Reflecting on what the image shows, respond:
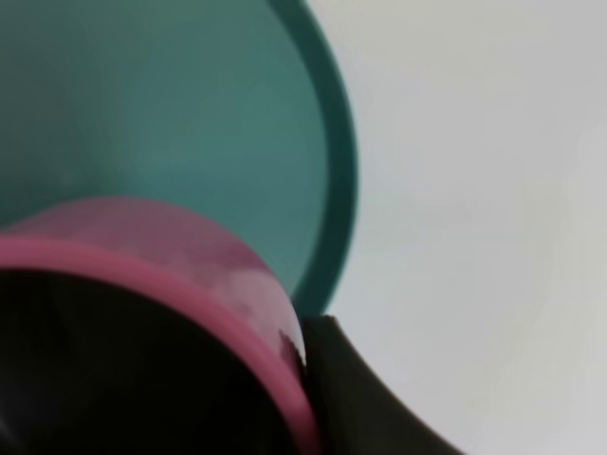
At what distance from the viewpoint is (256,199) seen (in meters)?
0.20

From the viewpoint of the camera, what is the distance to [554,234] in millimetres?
235

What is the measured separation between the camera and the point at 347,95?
21.1 cm

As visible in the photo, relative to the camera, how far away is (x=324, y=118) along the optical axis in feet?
0.68

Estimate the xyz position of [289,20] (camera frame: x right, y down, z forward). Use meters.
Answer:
(-0.004, -0.074, 0.201)

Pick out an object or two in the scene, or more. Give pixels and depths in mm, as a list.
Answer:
- plate (190,114): 196 mm

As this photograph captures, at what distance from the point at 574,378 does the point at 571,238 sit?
0.06 m

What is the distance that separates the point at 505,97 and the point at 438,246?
6.5cm

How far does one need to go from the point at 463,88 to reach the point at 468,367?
0.11m

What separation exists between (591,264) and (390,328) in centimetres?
9.1

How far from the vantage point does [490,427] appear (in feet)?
0.77

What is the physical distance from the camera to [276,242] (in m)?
0.21

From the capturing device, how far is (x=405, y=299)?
22.2 cm

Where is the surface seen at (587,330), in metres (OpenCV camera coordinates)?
(0.119, 0.041, 0.240)

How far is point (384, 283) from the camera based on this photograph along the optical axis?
0.22 m
